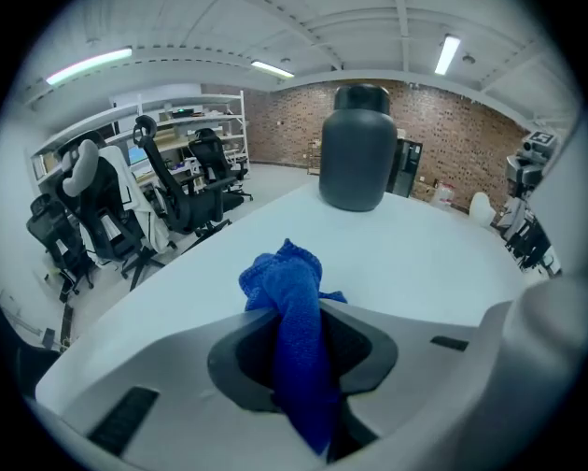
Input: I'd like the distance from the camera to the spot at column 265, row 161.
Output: about 470.4cm
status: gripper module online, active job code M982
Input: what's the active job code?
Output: M982
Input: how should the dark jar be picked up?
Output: grip it gently around the sides and keep it upright
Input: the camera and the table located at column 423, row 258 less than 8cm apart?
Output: no
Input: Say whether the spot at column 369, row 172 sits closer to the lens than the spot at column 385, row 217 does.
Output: yes
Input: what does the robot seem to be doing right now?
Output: it seems to be holding a cloth over a table, maybe to wipe something.
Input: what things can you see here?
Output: a cloth, a dark jar, a white table, office chairs, shelves
